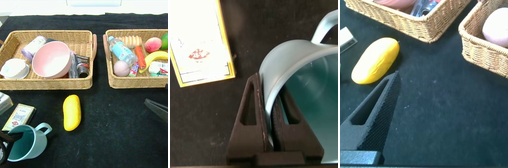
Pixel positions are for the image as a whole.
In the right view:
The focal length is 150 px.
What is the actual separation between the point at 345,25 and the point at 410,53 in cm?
26.5

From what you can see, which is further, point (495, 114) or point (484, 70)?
point (484, 70)

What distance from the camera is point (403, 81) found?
1.058 feet

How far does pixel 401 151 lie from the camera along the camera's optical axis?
25.3 centimetres

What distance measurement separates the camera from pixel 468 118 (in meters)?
0.24

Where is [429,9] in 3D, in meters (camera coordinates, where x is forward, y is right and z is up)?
(0.325, 0.013, 0.160)

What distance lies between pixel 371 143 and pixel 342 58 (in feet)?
1.29

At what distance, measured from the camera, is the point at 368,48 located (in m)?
0.34

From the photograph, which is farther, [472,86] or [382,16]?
[382,16]

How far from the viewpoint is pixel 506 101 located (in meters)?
0.23

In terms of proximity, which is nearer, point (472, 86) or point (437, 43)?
point (472, 86)

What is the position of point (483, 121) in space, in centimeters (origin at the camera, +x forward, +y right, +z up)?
(23.0, 9.5, -6.0)

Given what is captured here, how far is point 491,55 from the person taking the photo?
0.771 feet

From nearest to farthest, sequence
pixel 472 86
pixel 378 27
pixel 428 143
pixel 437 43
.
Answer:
1. pixel 428 143
2. pixel 472 86
3. pixel 437 43
4. pixel 378 27

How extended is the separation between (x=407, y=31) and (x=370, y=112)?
312mm

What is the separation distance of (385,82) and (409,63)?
9.16 inches

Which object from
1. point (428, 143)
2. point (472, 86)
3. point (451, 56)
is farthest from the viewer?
point (451, 56)

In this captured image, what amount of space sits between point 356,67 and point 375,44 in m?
0.06

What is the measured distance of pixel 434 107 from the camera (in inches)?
10.62

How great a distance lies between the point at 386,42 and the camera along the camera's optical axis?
332 millimetres

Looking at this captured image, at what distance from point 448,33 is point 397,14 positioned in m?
0.12

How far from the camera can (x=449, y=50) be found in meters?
0.32

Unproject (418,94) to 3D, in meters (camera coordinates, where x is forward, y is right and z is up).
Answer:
(0.293, -0.008, -0.021)
